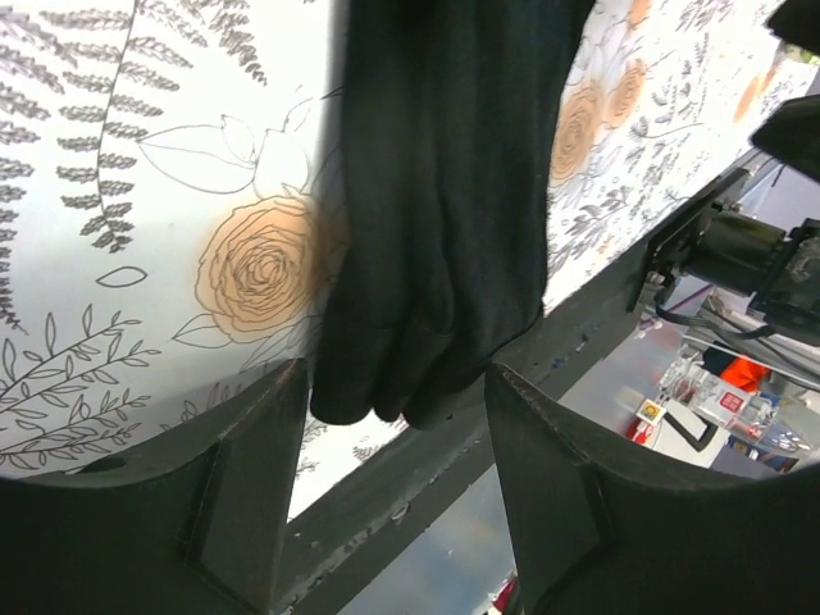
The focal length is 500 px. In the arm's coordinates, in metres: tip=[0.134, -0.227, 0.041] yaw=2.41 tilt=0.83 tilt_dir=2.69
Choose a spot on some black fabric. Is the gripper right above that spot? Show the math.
Black fabric: at (454, 86)
Where the gripper would land: (382, 363)
Offset right in the picture: about 0.019 m
Offset up in the picture: about 0.078 m
Picture right, in the arm's axes = (cos(yaw), sin(yaw)) = (cos(2.41), sin(2.41)) = (-0.744, 0.668)
Picture up, in the arm's axes = (-sin(yaw), cos(yaw)) = (-0.668, -0.744)
Move = offset right * picture right + offset up * picture up = 0.019 * (-0.744, 0.668) + 0.078 * (-0.668, -0.744) = (-0.066, -0.045) m
Goal = tip + move = (0.134, -0.227) + (-0.066, -0.045) = (0.068, -0.272) m
Distance to move = sqrt((-0.066)^2 + (-0.045)^2) = 0.080 m
Lined up (within 0.02 m)? 0.080 >= 0.02, so no
